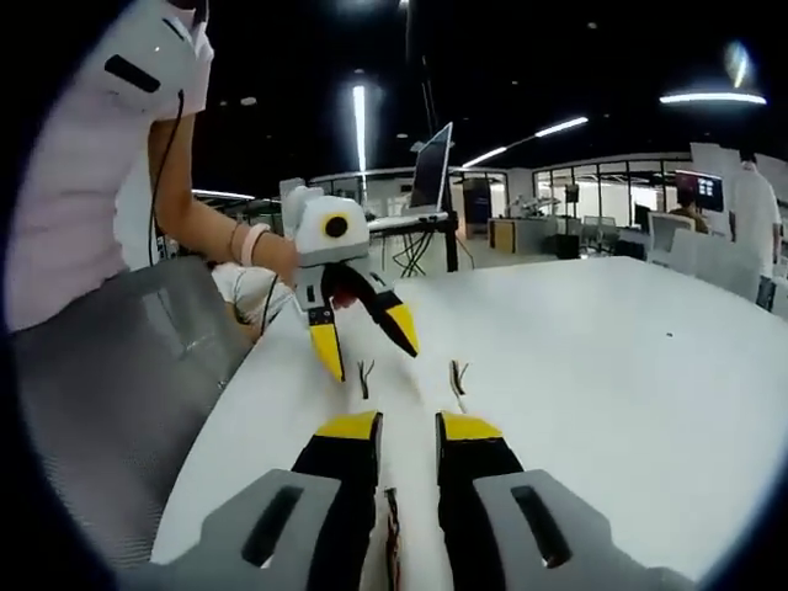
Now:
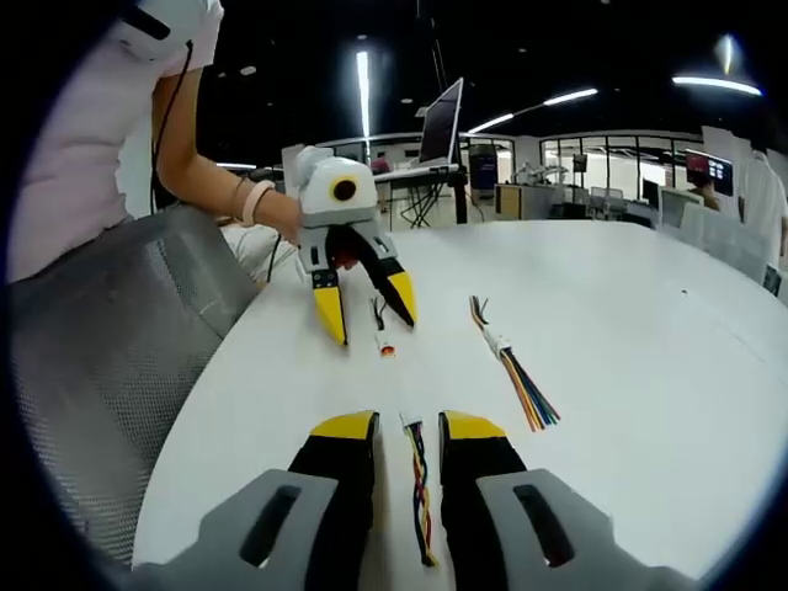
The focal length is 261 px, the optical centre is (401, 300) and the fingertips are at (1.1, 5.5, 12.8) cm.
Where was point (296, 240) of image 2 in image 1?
[292, 281]
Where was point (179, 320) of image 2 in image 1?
[180, 372]
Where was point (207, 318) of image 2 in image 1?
[207, 368]
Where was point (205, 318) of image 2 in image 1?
[205, 368]
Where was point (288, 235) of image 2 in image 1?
[284, 276]
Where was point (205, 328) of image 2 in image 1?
[205, 379]
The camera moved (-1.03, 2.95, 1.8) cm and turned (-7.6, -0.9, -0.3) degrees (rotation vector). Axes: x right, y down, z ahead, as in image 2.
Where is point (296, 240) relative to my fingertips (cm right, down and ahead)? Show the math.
Match in image 1: (292, 281)
Lens distortion: too large to triangulate
Estimated depth ≈ 29.6 cm
Right of the camera ≈ -13.0 cm
Down from the camera ≈ -7.3 cm
Offset = (right, down, depth) − fingertips = (-13.0, -7.3, 29.6) − (1.1, 5.5, 12.8) = (-14.1, -12.8, 16.8) cm
Between the fingers? no
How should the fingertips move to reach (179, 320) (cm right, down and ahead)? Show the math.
Match in image 1: (180, 372)
Lens distortion: too large to triangulate
Estimated depth ≈ 19.8 cm
Right of the camera ≈ -23.3 cm
Down from the camera ≈ 2.1 cm
Offset = (right, down, depth) − fingertips = (-23.3, 2.1, 19.8) − (1.1, 5.5, 12.8) = (-24.4, -3.4, 7.0) cm
Between the fingers? no
